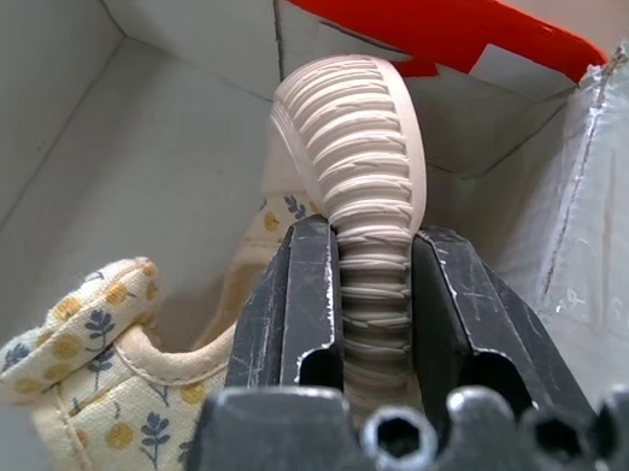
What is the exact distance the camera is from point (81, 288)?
112 millimetres

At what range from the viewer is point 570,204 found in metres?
0.094

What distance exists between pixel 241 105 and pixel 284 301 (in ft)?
0.441

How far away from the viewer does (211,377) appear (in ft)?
0.364

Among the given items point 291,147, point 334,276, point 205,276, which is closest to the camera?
point 334,276

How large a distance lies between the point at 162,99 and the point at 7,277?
0.084 meters

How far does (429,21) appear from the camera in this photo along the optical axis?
10.9 cm

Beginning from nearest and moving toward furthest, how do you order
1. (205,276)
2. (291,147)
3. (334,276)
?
(334,276) → (291,147) → (205,276)

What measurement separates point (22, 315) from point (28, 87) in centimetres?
7.7

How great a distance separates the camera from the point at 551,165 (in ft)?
0.354

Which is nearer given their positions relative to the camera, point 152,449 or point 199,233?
point 152,449

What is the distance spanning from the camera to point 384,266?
0.085 meters

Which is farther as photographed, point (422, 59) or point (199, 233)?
point (199, 233)

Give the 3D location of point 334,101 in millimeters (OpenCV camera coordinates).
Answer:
(4, -27, 95)

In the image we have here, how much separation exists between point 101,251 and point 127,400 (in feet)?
0.258

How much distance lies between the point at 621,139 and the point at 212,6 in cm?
11.6

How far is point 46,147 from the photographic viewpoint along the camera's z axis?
17.9cm

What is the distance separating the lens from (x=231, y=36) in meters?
0.154

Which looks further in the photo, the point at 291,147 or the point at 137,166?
the point at 137,166

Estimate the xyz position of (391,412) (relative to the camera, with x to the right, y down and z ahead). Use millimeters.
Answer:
(9, 20, 53)

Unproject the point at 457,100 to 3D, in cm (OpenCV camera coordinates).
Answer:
(4.0, -3.8, 13.2)

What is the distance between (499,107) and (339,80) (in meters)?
0.054

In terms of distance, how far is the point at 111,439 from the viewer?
4.29 inches
